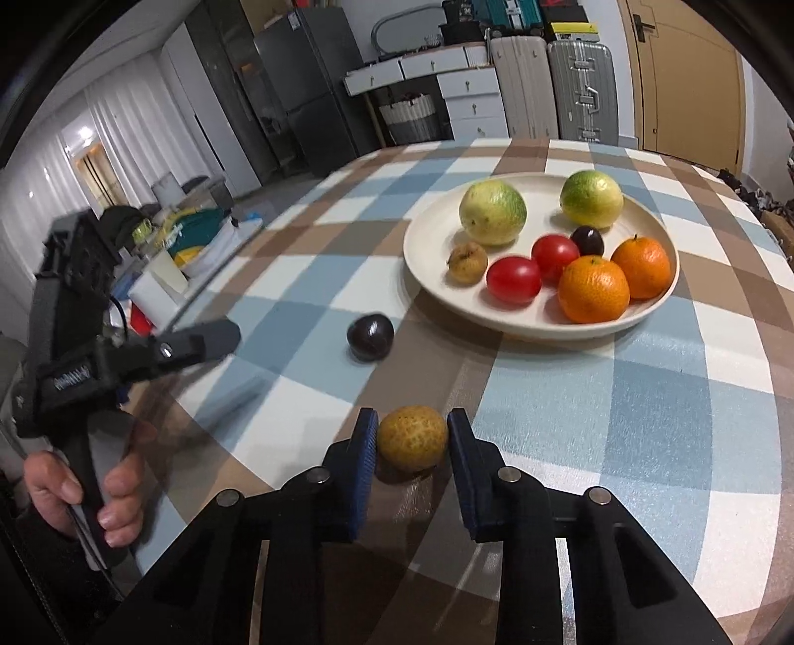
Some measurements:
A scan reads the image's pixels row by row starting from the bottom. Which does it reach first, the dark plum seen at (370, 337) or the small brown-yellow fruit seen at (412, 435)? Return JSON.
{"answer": "the small brown-yellow fruit"}
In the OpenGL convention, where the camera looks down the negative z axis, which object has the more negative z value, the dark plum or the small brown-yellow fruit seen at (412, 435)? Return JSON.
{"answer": "the dark plum"}
